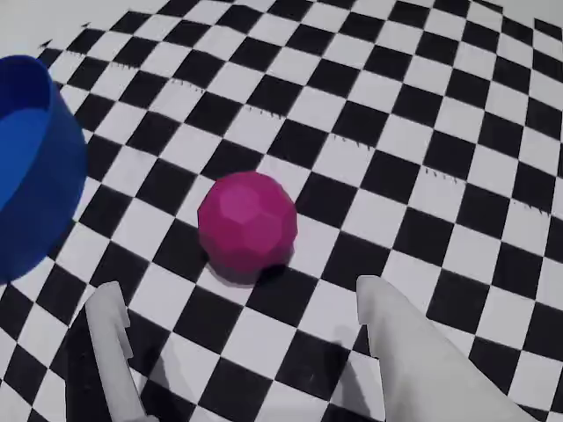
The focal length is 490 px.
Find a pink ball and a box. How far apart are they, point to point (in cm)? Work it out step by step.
Pink ball: pixel (247, 226), depth ≈ 14.7 cm
Box: pixel (36, 167), depth ≈ 14.8 cm
Difference in the image plane ≈ 8.4 cm
Depth difference = 14.8 - 14.7 = 0.1 cm
Total distance = sqrt(difference in the image plane^2 + depth difference^2) = sqrt(8.4^2 + 0.1^2) = 8.4 cm
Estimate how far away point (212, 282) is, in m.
0.169
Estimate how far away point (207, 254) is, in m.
0.158
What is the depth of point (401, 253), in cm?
17.5
